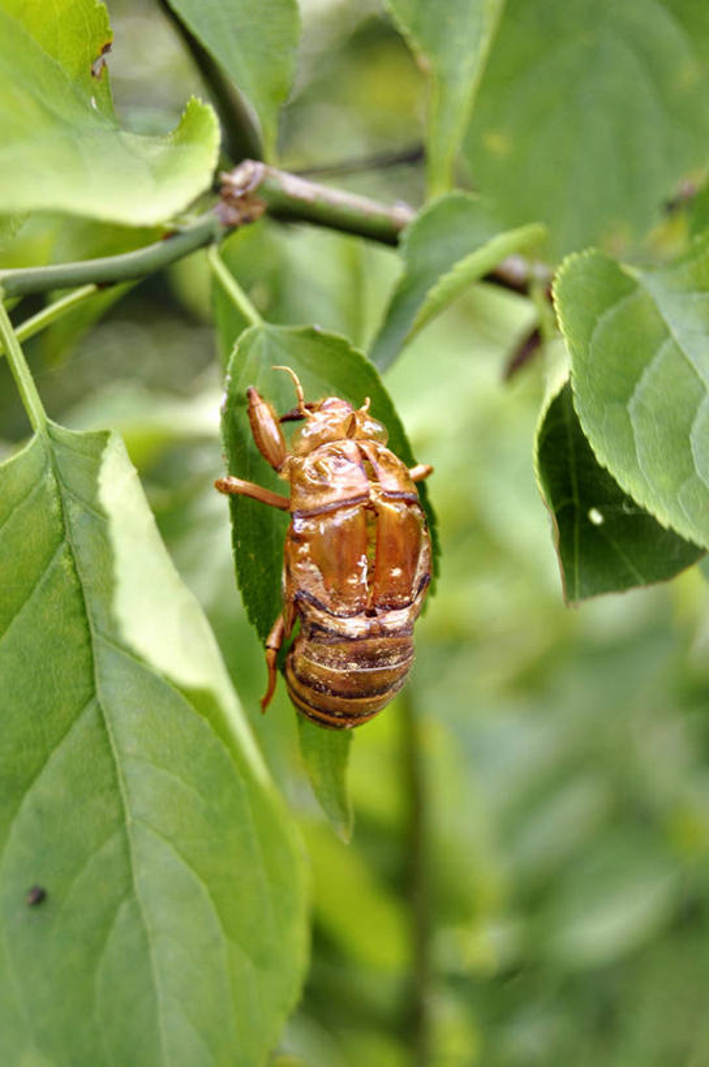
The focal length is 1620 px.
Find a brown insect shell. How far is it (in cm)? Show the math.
Pixel: (349, 567)
Edge pixels: (347, 403), (349, 726)
Apparent span = sqrt((349 - 347)^2 + (726 - 403)^2) = 323 px
Actual span: about 2.7 cm
Distance = focal length * actual span / apparent span = 1620 * 2.7 / 323 = 13.5 cm
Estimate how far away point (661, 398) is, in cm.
12.1
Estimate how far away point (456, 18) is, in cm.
14.6
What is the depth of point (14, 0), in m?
0.108
